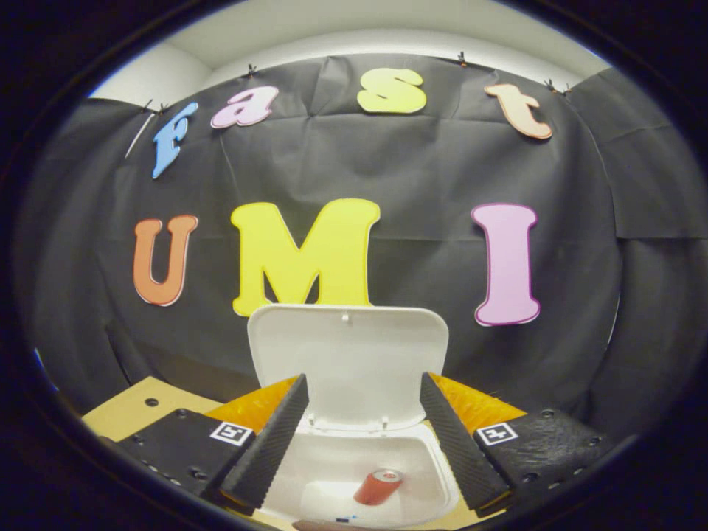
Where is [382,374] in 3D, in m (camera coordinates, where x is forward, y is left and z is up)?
(0.201, -0.026, -0.117)

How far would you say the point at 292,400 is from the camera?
0.111 metres

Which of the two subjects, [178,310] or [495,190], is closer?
[495,190]

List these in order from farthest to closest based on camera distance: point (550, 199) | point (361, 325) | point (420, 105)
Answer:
point (420, 105)
point (550, 199)
point (361, 325)

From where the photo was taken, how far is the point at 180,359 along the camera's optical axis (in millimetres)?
512

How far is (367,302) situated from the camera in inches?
19.29

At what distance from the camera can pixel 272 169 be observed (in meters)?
0.518

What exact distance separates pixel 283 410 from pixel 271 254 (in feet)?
1.484

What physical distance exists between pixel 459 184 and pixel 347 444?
1.935 feet

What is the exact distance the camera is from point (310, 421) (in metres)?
0.219

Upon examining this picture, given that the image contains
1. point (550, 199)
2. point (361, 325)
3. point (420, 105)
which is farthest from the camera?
point (420, 105)

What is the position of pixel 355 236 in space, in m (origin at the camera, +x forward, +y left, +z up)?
(0.495, -0.004, 0.070)

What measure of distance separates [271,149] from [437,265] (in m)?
0.525

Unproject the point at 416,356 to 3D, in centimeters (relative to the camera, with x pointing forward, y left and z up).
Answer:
(19.6, -5.6, -9.4)

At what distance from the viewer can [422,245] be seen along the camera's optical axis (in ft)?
1.581

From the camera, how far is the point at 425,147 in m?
0.495

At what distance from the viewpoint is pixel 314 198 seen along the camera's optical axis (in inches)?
20.03

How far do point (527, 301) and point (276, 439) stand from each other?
0.535m

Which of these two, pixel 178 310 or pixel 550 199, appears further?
pixel 178 310

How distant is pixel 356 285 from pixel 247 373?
39.0 centimetres

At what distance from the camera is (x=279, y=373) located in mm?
205

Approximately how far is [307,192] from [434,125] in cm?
38.8
